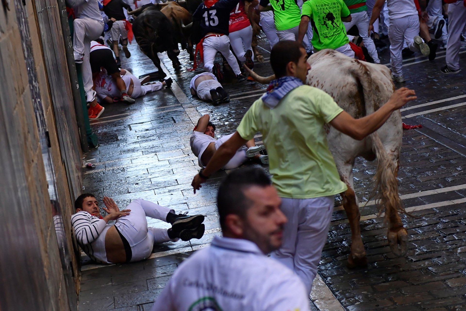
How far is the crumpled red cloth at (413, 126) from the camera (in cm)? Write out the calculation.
Opposite edges: (402, 124), (422, 127)
True size ~ 30.9 cm
Size in the image = sqrt((422 - 402)**2 + (127 - 124)**2) = 20 px
Focal length ~ 570 px
Distance = focal length * true size / size in the image = 570 * 30.9 / 20 = 880.6 cm
